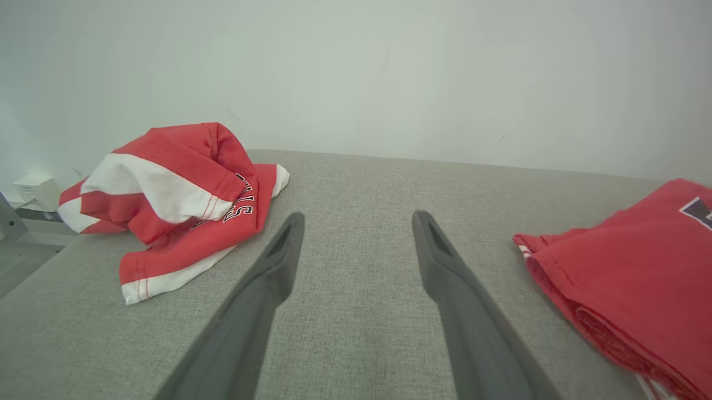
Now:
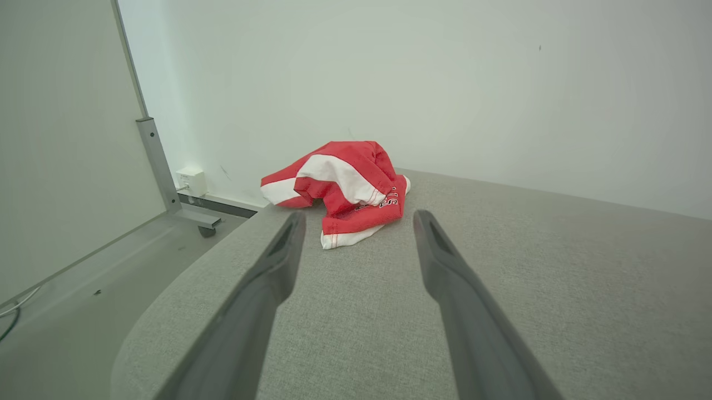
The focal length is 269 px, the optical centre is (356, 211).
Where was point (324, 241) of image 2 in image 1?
[125, 293]
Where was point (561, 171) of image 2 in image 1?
[470, 137]
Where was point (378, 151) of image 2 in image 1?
[222, 136]
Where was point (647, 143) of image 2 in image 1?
[550, 99]
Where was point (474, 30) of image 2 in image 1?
out of view
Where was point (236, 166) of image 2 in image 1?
[93, 166]
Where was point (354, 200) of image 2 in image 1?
[178, 217]
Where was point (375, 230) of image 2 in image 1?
[217, 258]
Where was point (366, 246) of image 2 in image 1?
[200, 287]
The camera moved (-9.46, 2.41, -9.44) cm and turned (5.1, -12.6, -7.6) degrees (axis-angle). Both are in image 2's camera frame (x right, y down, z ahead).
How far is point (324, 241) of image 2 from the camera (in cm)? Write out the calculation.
In image 1: (125, 293)
Lens distortion: too large to triangulate
Depth by eye ~ 31.3 cm
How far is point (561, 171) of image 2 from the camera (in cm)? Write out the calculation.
In image 1: (470, 137)
Lens distortion: small
With the camera's turn undone = (470, 137) rotated by (-5.1, 12.6, 7.6) degrees = (554, 176)
Shift in x = 554 - 561 = -7 px, too small to triangulate
Depth by eye ~ 60.1 cm
